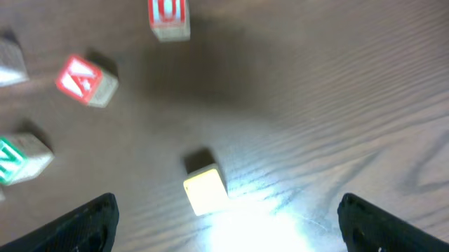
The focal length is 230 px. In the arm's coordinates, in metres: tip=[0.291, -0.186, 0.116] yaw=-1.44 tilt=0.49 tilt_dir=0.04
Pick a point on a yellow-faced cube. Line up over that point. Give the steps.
Yellow-faced cube: pixel (205, 189)
Going straight down, the gripper lands at: (219, 165)
Gap right in the picture ≈ -0.012 m
Gap up in the picture ≈ -0.016 m
Picture right, in the arm's axes = (cos(yaw), sin(yaw)) = (cos(-1.44), sin(-1.44)) = (0.130, -0.991)
Picture up, in the arm's axes = (-sin(yaw), cos(yaw)) = (0.991, 0.130)
Move = gap right × picture right + gap up × picture up = -0.012 × (0.130, -0.991) + (-0.016) × (0.991, 0.130) = (-0.017, 0.010) m
Target = tip + move = (0.291, -0.186) + (-0.017, 0.010) = (0.274, -0.176) m
Distance to move = √((-0.017)² + 0.010²) = 0.01972 m
Lined up already (within 0.02 m)? 0.01972 < 0.02, so yes
